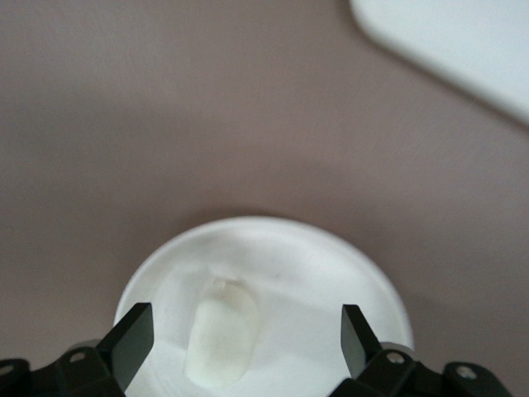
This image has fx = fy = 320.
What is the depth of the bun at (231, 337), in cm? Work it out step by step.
Real size ≈ 4.5 cm
Edge pixels: (192, 328), (255, 343)
Apparent size = √((255 − 192)² + (343 − 328)²) = 65 px
Distance from the camera = focal length × real size ÷ apparent size = 320 × 4.5 ÷ 65 = 22.2 cm
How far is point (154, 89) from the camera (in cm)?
20.3
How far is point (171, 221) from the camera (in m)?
0.221
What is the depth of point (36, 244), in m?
0.229
